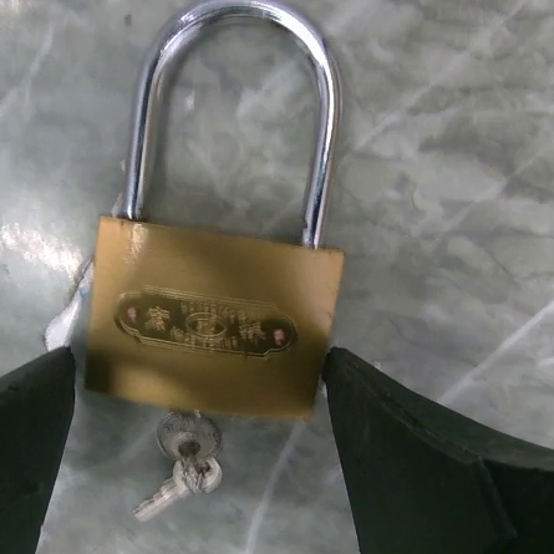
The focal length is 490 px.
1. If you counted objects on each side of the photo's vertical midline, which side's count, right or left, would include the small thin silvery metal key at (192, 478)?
Left
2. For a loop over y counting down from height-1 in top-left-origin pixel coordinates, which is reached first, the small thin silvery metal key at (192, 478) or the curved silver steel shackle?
The small thin silvery metal key
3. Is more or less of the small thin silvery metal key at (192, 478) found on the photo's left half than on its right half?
More
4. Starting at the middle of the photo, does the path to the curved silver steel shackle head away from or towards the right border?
Away from
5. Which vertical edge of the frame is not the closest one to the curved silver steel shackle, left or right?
Right
